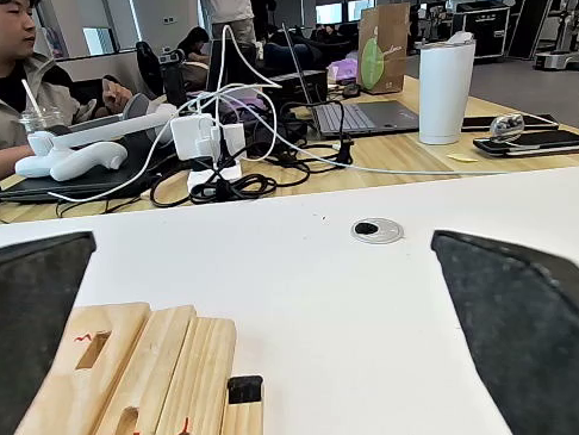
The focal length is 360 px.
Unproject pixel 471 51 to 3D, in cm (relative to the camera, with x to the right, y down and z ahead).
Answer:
(29.9, -27.4, 62.6)

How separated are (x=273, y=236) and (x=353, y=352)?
188 mm

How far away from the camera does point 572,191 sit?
466mm

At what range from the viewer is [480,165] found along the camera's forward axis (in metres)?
0.591

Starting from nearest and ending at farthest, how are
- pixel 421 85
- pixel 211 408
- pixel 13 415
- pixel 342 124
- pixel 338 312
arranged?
pixel 13 415 < pixel 211 408 < pixel 338 312 < pixel 421 85 < pixel 342 124

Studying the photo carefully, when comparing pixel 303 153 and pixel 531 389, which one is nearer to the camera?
pixel 531 389

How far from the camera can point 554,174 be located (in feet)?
1.685

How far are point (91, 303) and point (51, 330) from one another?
1.008 ft

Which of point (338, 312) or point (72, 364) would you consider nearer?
point (72, 364)

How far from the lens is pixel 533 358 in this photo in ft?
0.212

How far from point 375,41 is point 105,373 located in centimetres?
126.3

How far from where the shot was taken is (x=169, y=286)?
0.353 metres

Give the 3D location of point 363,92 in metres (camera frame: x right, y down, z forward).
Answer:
(0.268, -0.454, 1.339)

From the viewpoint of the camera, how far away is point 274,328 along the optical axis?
0.294 m

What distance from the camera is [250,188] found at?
0.572 meters

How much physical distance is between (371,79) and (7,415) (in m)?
1.359

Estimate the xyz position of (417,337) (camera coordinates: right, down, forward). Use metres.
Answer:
(0.094, 0.089, 0.276)

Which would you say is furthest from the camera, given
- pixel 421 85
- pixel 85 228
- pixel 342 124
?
pixel 342 124

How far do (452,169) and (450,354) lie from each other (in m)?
0.388

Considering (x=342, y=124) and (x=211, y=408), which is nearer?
(x=211, y=408)

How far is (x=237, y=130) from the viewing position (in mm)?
630

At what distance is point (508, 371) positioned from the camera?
0.071 metres

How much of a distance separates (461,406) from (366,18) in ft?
4.274
